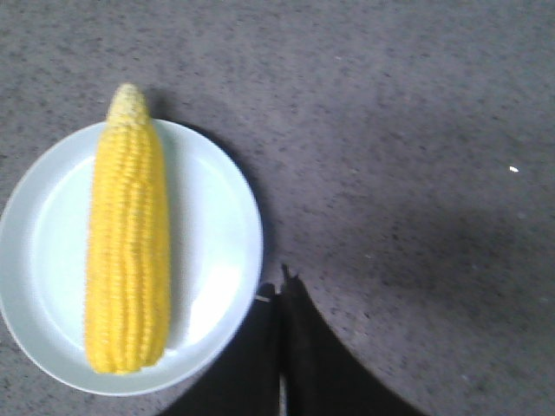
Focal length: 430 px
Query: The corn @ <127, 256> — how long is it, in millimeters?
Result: around 179 mm
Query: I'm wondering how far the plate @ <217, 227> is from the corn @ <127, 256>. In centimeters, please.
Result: around 6.4 cm
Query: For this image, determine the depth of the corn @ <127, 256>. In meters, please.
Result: around 0.254 m
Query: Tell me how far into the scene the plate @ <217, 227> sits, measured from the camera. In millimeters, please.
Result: around 295 mm
